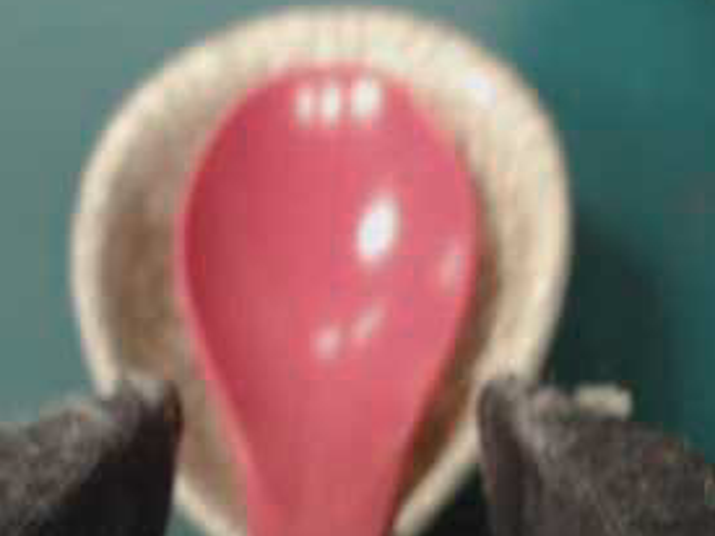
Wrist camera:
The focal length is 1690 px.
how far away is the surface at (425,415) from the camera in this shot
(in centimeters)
About 19.3 cm.
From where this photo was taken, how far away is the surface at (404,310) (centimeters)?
About 20.6 cm.
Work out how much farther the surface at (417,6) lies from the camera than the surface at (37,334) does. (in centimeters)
About 4.5 cm.
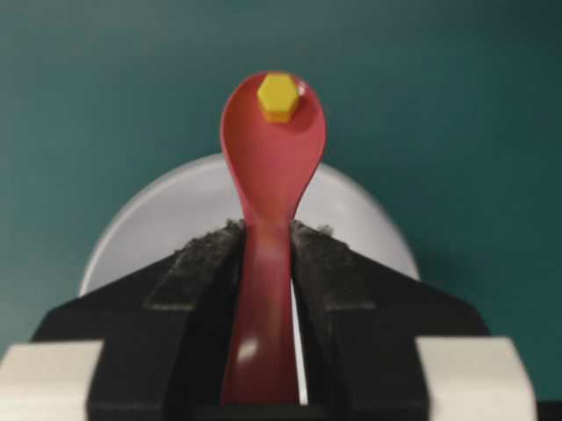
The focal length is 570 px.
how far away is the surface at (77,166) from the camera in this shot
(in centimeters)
About 35.8 cm.
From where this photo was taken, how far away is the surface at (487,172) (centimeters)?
About 35.6 cm.
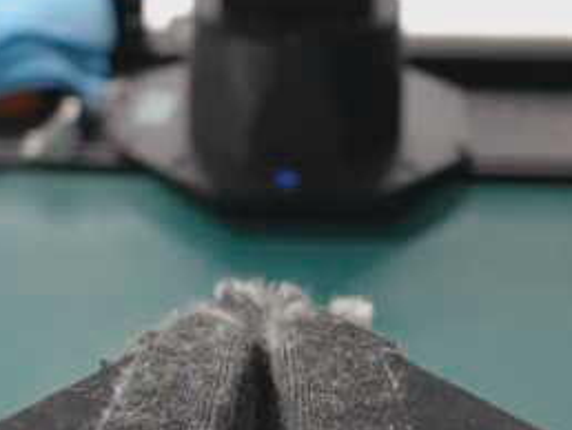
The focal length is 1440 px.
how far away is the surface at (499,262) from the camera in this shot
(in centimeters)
About 75.2 cm.
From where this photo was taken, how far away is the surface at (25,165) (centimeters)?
About 82.3 cm.
